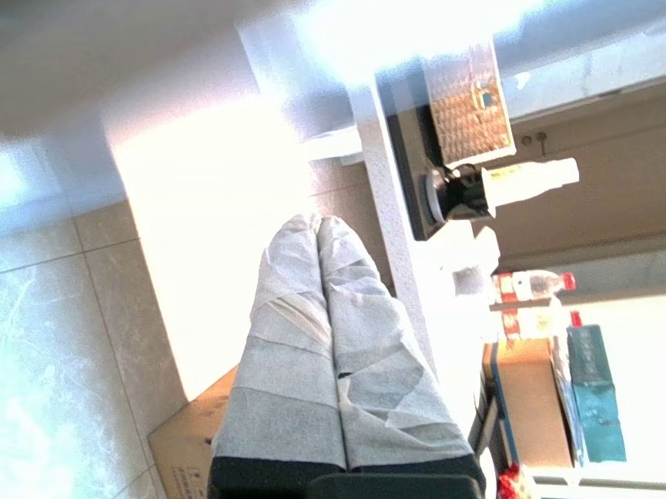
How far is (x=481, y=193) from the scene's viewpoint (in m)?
0.84

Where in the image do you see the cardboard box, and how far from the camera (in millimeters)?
[185,454], 1263 millimeters

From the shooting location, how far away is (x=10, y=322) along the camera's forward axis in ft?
3.24

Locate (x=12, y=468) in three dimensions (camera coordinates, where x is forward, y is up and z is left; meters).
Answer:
(0.912, -0.437, 0.637)

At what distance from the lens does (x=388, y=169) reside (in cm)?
67.0

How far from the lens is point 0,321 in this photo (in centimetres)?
96.8

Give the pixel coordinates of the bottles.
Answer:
(530, 284)

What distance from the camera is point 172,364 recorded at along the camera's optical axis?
1.36 meters

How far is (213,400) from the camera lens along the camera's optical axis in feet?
4.75

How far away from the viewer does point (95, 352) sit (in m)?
1.16

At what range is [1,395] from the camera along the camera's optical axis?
0.93 meters

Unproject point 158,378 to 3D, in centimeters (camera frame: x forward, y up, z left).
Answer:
(131.0, -35.3, 47.6)
